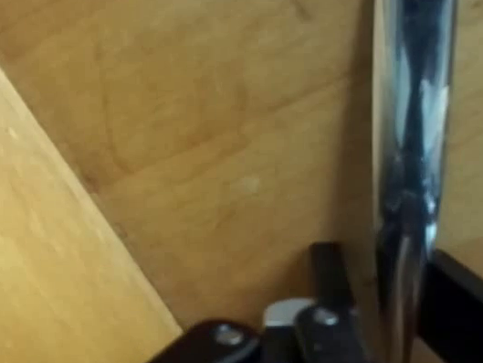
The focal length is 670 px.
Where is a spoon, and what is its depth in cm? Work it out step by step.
Pixel: (417, 47)
Edge pixels: (372, 126), (444, 130)
Size in the image = √((444 − 372)² + (130 − 126)²) = 72 px
True size ≈ 1.4 cm
Depth = focal length × true size / size in the image = 670 × 1.4 / 72 = 13.0 cm
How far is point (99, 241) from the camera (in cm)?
16.7
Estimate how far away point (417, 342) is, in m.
0.170
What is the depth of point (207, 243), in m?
0.171
